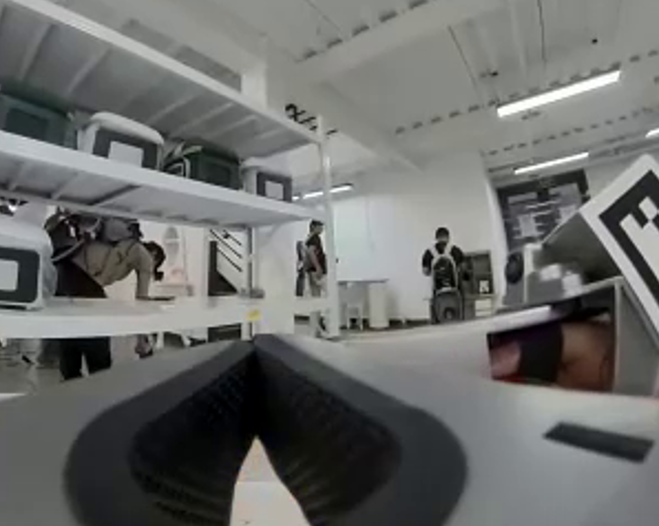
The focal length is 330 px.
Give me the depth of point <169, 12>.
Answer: Looks like 136.1 cm.
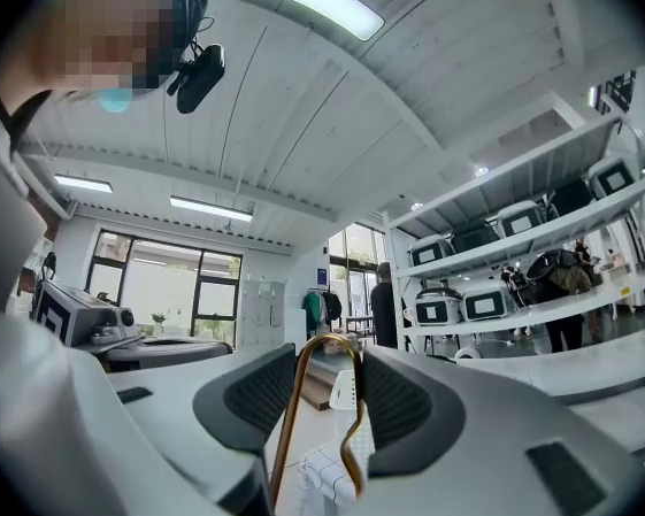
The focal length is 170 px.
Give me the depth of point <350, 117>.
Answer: Looks like 134.4 cm.
